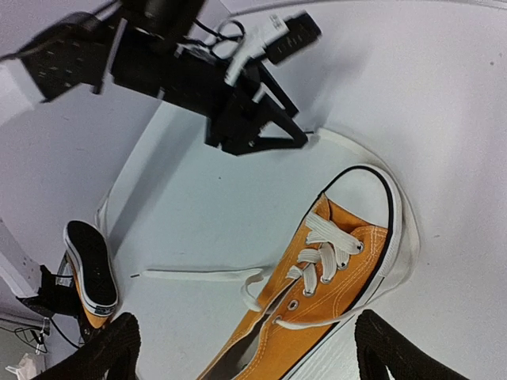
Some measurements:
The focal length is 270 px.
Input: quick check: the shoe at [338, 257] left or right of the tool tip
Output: right
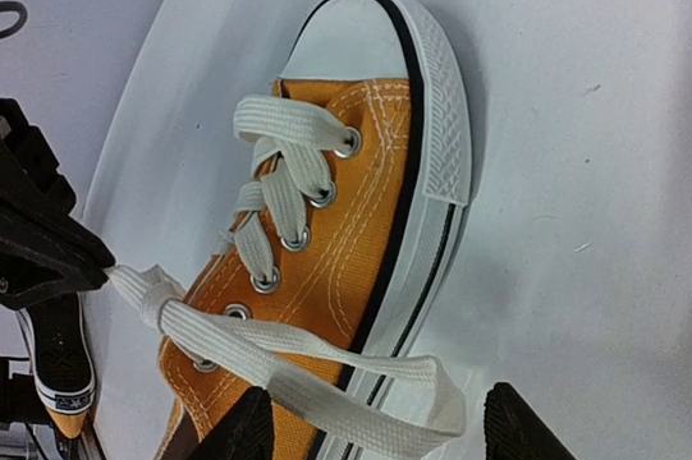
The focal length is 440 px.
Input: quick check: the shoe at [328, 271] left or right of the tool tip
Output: left
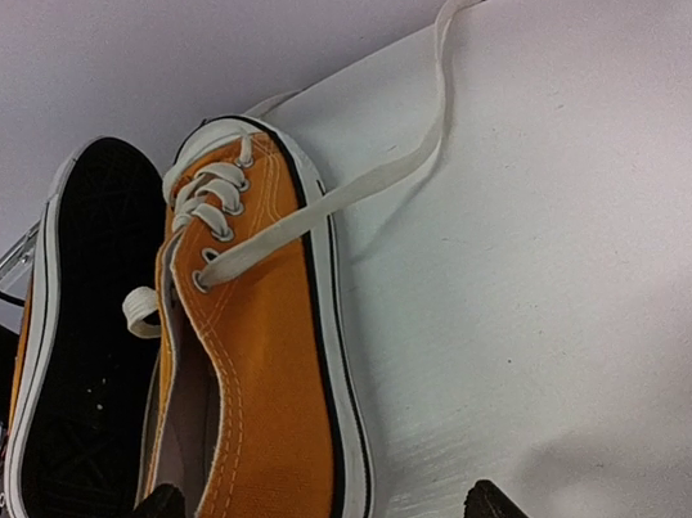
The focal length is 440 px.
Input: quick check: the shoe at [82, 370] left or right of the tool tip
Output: left
